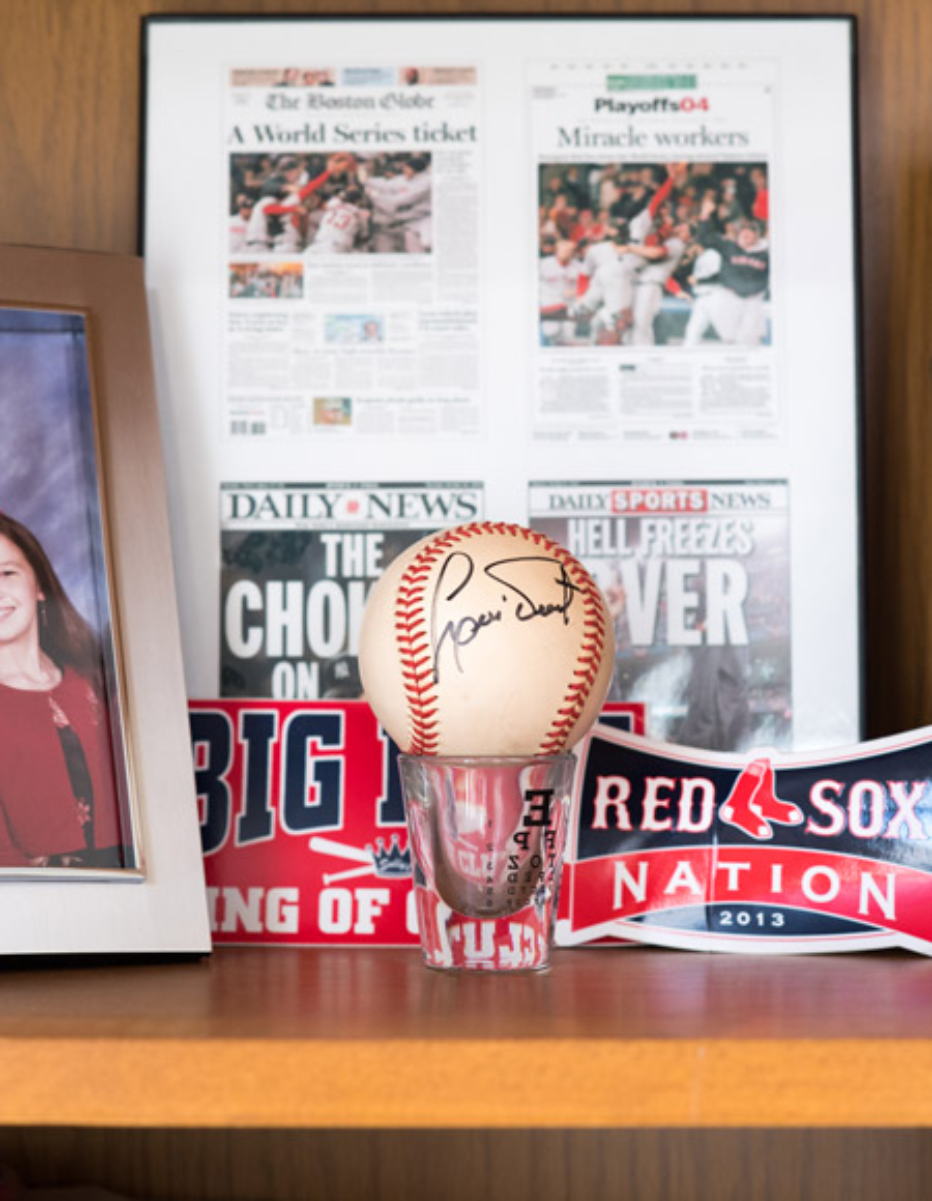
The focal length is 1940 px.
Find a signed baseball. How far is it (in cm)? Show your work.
Location: (485, 645)
Edges: (361, 647), (614, 642)
Size in pixels = sqrt((614 - 361)^2 + (647 - 642)^2) = 253 px
Real size: about 7.3 cm
Distance = focal length * real size / size in pixels = 1940 * 7.3 / 253 = 56.0 cm
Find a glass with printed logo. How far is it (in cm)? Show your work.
Location: (487, 856)
Edges: (485, 970), (487, 758)
Size in pixels = sqrt((487 - 485)^2 + (970 - 758)^2) = 212 px
Real size: about 6.3 cm
Distance = focal length * real size / size in pixels = 1940 * 6.3 / 212 = 57.7 cm
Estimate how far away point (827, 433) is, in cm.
68.7
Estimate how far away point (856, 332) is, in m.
0.690
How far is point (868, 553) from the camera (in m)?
0.699
